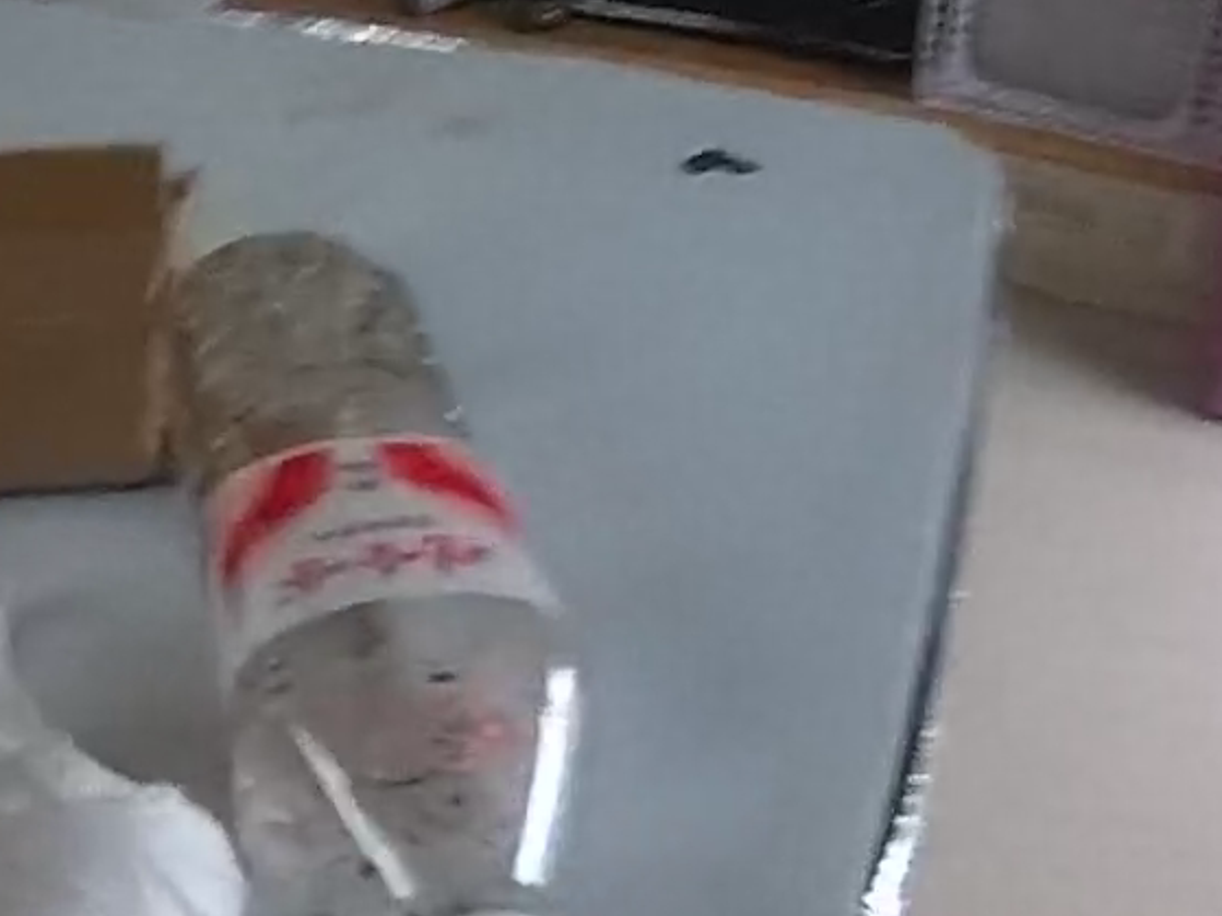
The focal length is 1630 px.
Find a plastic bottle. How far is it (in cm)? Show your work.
Pixel: (394, 659)
Opposite edges: (230, 693), (566, 646)
Size in pixels = sqrt((566 - 230)^2 + (693 - 646)^2) = 339 px
Actual size ≈ 5.7 cm
Distance = focal length * actual size / size in pixels = 1630 * 5.7 / 339 = 27.4 cm
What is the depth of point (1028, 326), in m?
2.063
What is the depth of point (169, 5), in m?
2.377
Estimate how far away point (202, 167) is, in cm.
57.2
